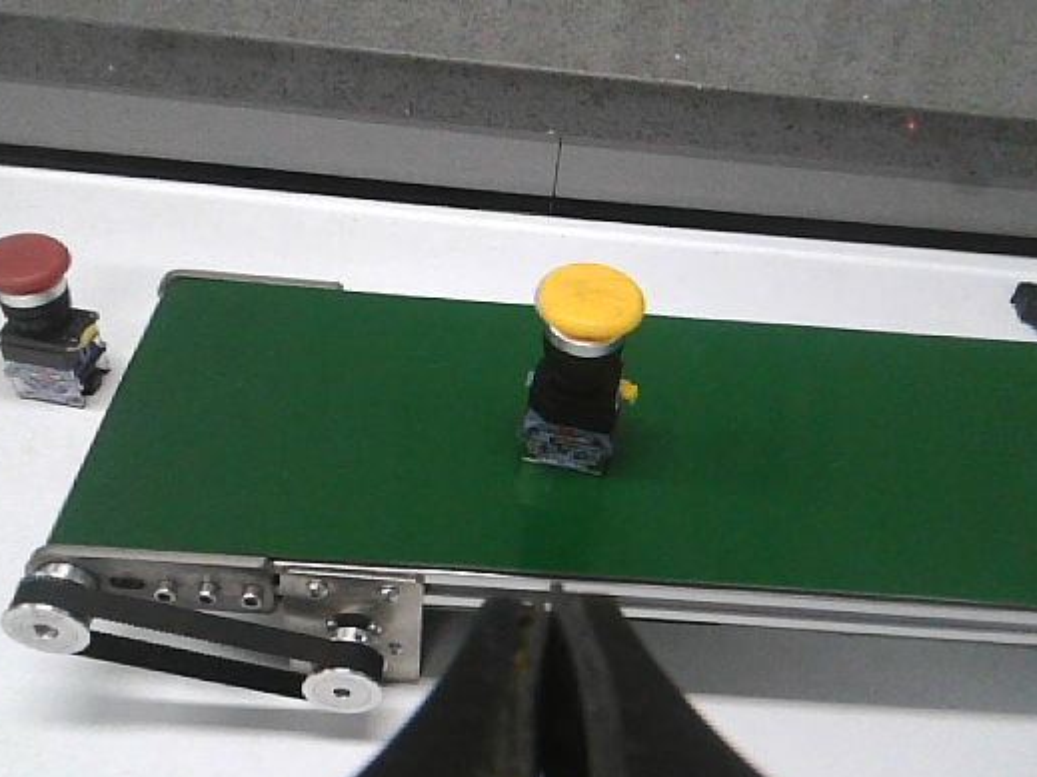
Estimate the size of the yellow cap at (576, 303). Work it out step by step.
True span ~ 3.6 cm
Opposite edges: (536, 303), (644, 303)
Apparent span = 644 - 536 = 108 px
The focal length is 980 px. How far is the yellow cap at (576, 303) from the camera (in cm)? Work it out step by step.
Distance = focal length * true span / apparent span = 980 * 3.6 / 108 = 32.7 cm
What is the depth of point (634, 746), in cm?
8.2
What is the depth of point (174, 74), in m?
0.558
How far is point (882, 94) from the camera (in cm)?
56.1
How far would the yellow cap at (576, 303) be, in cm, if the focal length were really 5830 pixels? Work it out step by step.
Distance = focal length * true span / apparent span = 5830 * 3.6 / 108 = 194.3 cm
